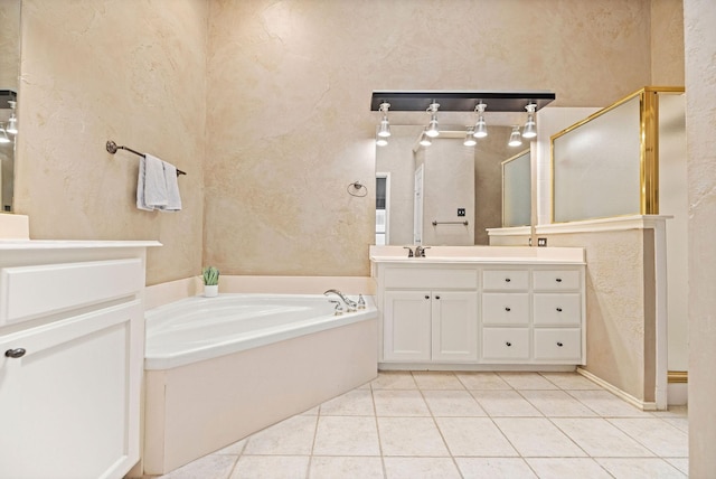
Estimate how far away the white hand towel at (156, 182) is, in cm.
200.6
